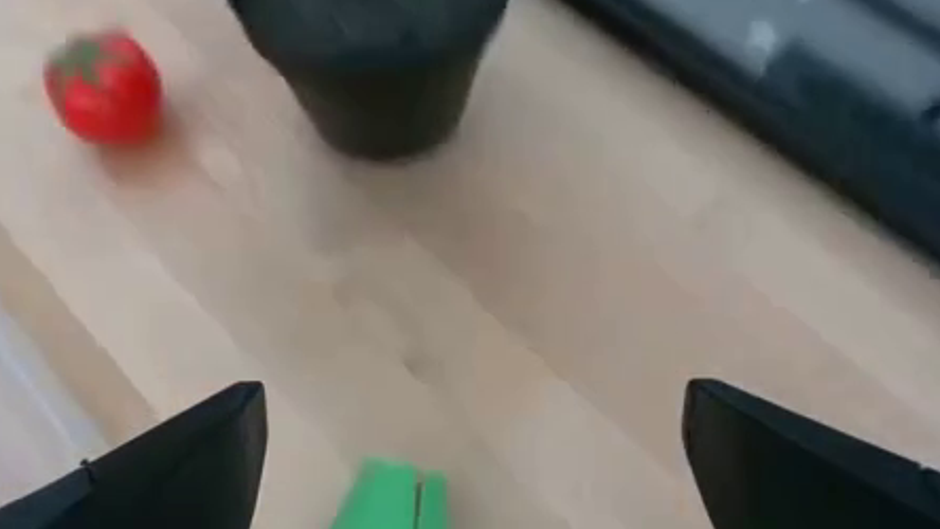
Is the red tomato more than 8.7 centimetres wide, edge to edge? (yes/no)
no
